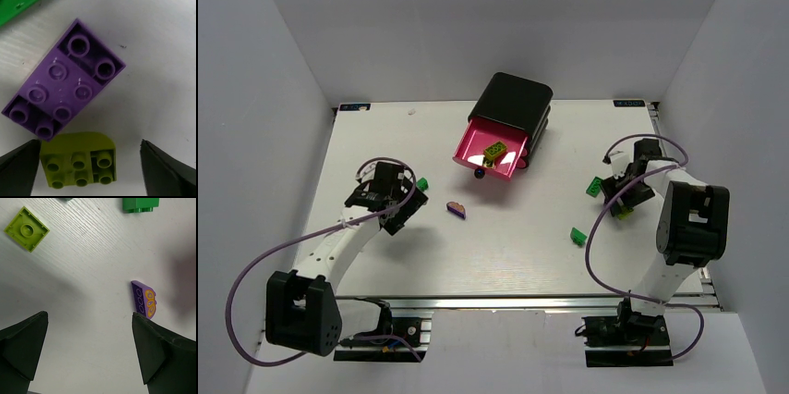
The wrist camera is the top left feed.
the purple brick at (64,93) length	0.06 m.
the lime brick at (79,166)/the purple brick at (64,93) farther from lens	The lime brick.
3D distance between the purple brick at (64,93) and the lime brick at (79,166)	0.05 m.
the purple brick at (64,93) grip opening	0.03 m.
